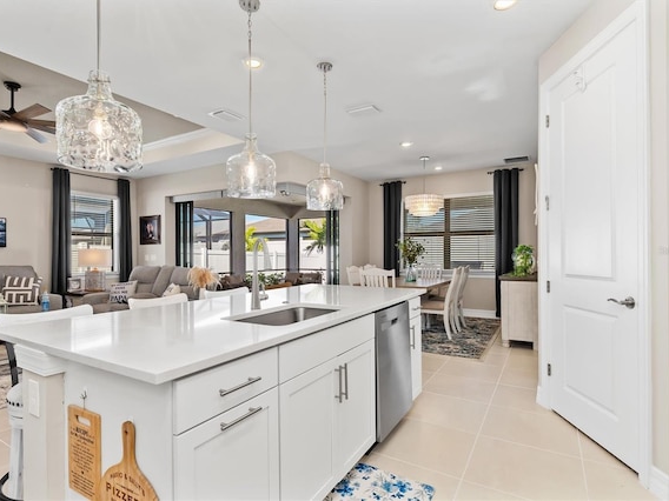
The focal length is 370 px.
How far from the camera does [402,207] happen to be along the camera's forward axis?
7.57 metres

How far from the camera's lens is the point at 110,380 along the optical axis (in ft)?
3.94

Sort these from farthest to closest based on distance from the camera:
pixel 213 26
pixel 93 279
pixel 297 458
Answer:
pixel 93 279 → pixel 213 26 → pixel 297 458

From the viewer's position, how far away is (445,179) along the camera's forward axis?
23.5ft

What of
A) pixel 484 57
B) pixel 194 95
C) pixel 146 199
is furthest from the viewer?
pixel 146 199

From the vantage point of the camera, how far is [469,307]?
23.0ft

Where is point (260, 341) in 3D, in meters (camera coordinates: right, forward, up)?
(-0.27, 1.36, -0.34)

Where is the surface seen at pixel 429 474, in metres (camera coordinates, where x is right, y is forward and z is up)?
(0.51, 2.05, -1.23)

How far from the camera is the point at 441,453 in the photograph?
2.26m

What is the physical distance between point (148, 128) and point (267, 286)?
10.9 feet

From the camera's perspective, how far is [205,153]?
552 cm

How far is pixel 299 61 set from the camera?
291 centimetres

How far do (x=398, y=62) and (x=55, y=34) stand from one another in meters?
2.42

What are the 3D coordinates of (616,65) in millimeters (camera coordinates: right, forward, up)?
(1604, 2168, 1057)

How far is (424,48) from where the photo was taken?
9.05 feet

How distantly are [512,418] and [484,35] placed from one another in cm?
272

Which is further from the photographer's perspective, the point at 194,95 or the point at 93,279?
the point at 93,279

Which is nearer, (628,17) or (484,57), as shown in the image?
(628,17)

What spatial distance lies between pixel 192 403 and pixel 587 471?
2191mm

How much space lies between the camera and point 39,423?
1.37 meters

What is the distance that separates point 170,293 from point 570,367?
14.2ft

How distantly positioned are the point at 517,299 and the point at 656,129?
300 cm
